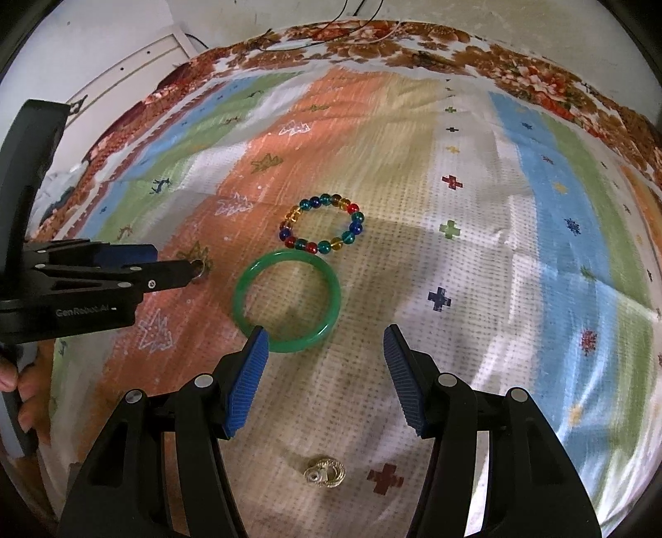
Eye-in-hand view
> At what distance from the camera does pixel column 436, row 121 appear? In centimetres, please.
That's 26.0 centimetres.
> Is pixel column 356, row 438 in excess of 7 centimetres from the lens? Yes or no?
yes
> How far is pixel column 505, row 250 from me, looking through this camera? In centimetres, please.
About 15.9 centimetres from the camera.
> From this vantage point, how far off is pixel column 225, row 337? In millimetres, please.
Looks like 158 millimetres.
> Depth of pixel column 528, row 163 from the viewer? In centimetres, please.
I'd estimate 20.8 centimetres.
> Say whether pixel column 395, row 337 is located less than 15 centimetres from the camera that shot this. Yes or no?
yes
